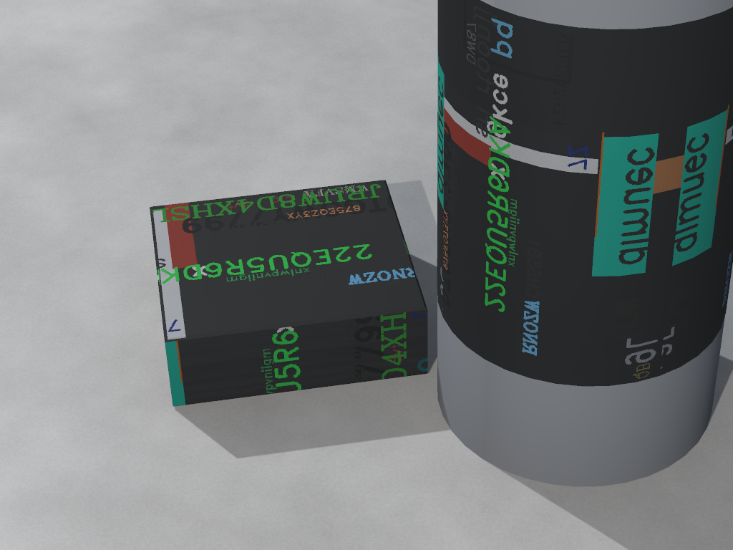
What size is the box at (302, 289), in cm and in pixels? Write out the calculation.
Actual span ≈ 8.3 cm
Endpoints: (161, 306), (417, 276)
Span in pixels = √((417 - 161)² + (306 - 276)²) = 258 px
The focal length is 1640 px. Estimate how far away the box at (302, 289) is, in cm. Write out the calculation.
Distance = focal length × actual span / span in pixels = 1640 × 8.3 / 258 = 52.8 cm
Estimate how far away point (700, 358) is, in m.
0.481
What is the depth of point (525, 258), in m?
0.449
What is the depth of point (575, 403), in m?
0.474
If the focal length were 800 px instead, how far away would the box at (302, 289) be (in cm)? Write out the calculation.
Distance = focal length × actual span / span in pixels = 800 × 8.3 / 258 = 25.7 cm
